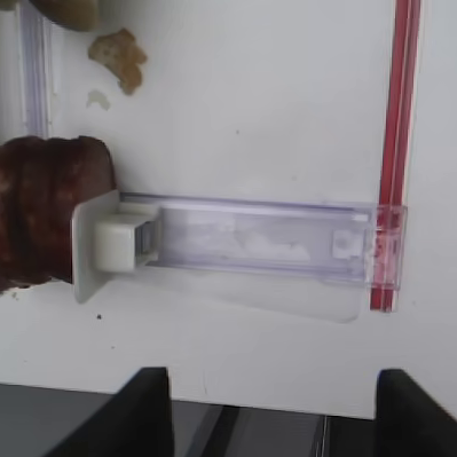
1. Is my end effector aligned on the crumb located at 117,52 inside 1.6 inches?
No.
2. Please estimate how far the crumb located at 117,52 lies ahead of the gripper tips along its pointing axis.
Around 16.4 centimeters forward.
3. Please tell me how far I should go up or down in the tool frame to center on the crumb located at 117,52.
Shift 6.7 centimeters up.
